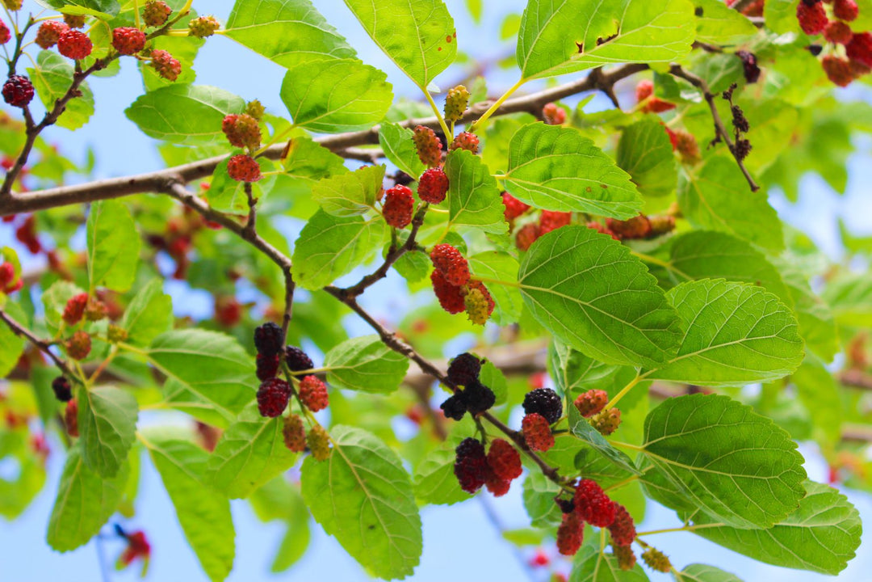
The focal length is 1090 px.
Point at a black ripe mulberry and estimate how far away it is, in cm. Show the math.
Location: (471, 465)
Edge pixels: (469, 438), (471, 492)
Apparent span = √((471 − 469)² + (492 − 438)²) = 54 px
True span ≈ 1.9 cm
Depth = focal length × true span / apparent span = 1090 × 1.9 / 54 = 38.4 cm
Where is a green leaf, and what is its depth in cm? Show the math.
Location: (800, 535)
Edge pixels: (698, 535), (861, 528)
Apparent span = √((861 − 698)² + (535 − 528)²) = 163 px
True span ≈ 5.7 cm
Depth = focal length × true span / apparent span = 1090 × 5.7 / 163 = 38.1 cm
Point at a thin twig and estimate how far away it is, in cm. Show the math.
Location: (716, 119)
Edge pixels: (679, 65), (758, 189)
Apparent span = √((758 − 679)² + (189 − 65)²) = 147 px
True span ≈ 6.1 cm
Depth = focal length × true span / apparent span = 1090 × 6.1 / 147 = 45.2 cm
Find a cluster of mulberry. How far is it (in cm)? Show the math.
Location: (597, 516)
Edge pixels: (557, 503), (635, 537)
Apparent span = √((635 − 557)² + (537 − 503)²) = 85 px
True span ≈ 3.0 cm
Depth = focal length × true span / apparent span = 1090 × 3.0 / 85 = 38.5 cm
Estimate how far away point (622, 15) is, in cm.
36.0
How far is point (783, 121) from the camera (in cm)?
49.2
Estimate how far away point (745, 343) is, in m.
0.362
